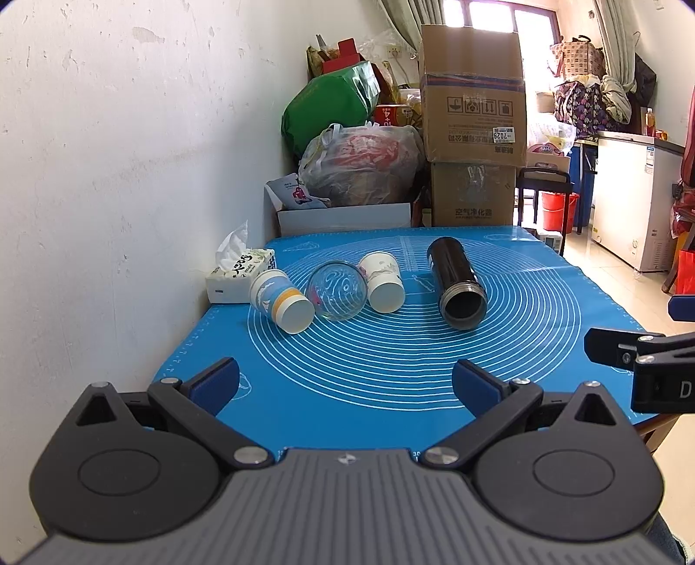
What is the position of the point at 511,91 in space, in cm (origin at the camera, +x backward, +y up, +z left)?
(-60.9, 47.0, -39.2)

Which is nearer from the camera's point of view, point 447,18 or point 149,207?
point 149,207

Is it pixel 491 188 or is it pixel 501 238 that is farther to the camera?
pixel 491 188

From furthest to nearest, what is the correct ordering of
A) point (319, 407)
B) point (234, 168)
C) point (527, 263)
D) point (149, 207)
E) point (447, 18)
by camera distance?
point (447, 18)
point (234, 168)
point (527, 263)
point (149, 207)
point (319, 407)

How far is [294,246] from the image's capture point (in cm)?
77.1

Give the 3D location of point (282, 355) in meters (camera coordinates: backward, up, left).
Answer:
(-0.383, -0.085, 0.081)

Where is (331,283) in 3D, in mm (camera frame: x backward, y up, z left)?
(-561, 4, 32)

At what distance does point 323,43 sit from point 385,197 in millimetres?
1126

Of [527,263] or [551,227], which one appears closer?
[527,263]

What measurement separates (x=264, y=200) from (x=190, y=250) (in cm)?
37.8

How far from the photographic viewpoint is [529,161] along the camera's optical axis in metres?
0.803

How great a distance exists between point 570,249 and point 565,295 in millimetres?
1784

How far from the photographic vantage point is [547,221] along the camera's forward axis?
2.098 meters

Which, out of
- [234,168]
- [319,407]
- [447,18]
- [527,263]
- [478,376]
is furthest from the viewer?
[447,18]

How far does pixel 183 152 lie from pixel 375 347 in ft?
1.409

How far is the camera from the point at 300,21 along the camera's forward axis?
1.107m

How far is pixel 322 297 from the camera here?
49.6 centimetres

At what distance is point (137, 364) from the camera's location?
0.344m

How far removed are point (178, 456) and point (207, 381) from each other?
56mm

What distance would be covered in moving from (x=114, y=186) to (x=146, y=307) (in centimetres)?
16.6

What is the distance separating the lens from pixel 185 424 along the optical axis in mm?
69

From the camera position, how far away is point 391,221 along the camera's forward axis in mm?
819

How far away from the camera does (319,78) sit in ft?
2.749
